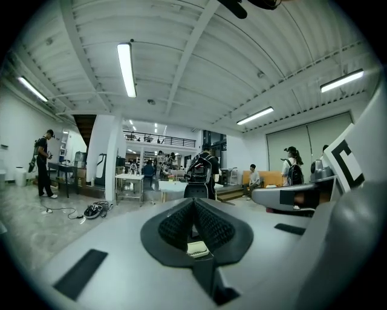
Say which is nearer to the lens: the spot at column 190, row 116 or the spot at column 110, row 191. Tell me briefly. Closer: the spot at column 110, row 191
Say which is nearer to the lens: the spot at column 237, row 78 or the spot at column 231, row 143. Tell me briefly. Closer: the spot at column 237, row 78
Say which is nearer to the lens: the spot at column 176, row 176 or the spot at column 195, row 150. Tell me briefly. Closer: the spot at column 176, row 176
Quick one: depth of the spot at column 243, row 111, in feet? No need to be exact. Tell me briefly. Approximately 9 feet.
